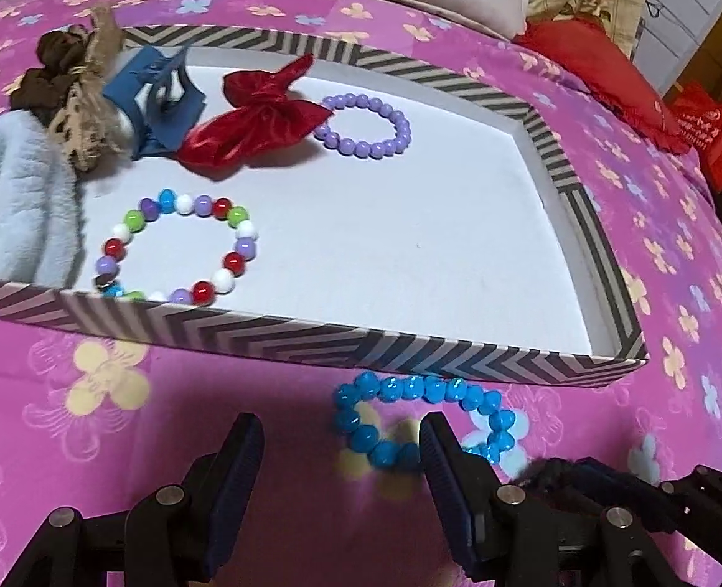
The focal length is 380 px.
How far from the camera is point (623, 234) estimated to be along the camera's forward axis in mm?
281

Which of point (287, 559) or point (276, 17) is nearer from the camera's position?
point (287, 559)

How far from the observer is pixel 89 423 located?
10.8cm

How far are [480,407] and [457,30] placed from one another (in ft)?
1.777

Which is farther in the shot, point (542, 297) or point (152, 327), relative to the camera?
point (542, 297)

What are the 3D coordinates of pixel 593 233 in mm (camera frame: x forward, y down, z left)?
(203, -39, -143)

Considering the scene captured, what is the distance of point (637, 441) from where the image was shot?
0.170m

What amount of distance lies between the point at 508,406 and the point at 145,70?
0.245 metres

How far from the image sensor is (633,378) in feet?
0.637

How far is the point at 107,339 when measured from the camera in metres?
0.126

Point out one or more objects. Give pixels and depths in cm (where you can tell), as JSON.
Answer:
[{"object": "fluffy grey scrunchie", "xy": [19, 211]}, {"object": "brown scrunchie", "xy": [48, 73]}, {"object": "tray floor", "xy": [406, 253], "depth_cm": 18.7}, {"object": "red bow", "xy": [258, 119], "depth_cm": 18.2}, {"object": "multicolour bead bracelet", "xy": [173, 250]}, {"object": "blue bead bracelet", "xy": [416, 417]}]

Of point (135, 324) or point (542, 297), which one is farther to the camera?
point (542, 297)

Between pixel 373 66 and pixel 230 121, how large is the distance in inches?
5.19

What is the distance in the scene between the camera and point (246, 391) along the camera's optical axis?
133mm

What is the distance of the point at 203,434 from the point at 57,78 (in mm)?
202

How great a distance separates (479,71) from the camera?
0.371 metres

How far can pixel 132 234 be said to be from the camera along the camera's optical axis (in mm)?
150

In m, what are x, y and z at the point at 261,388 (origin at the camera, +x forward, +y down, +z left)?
(0.135, 0.035, 0.037)
